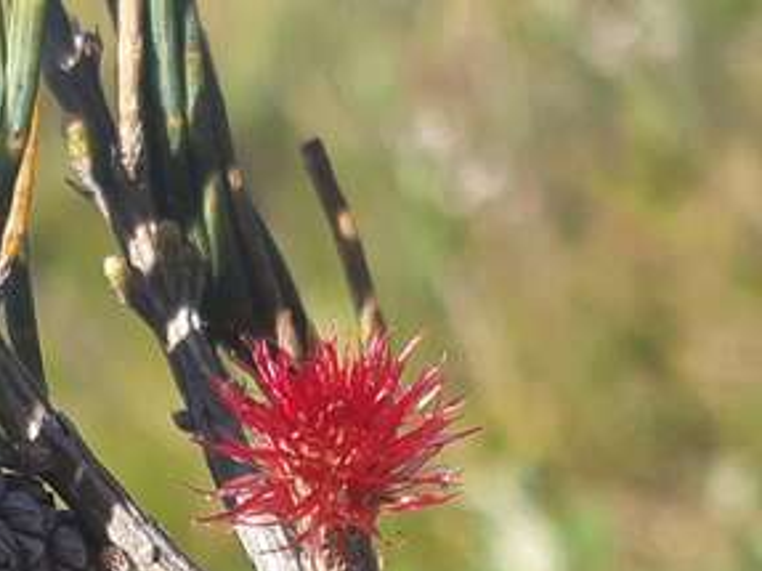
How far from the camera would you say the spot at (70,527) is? About 16.4 centimeters.
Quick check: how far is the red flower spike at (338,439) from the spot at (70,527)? About 1.6 centimeters, straight-line.
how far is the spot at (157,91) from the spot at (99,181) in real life I get 0.7 centimeters.
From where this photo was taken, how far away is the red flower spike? Somewhere near 16.2 centimeters.
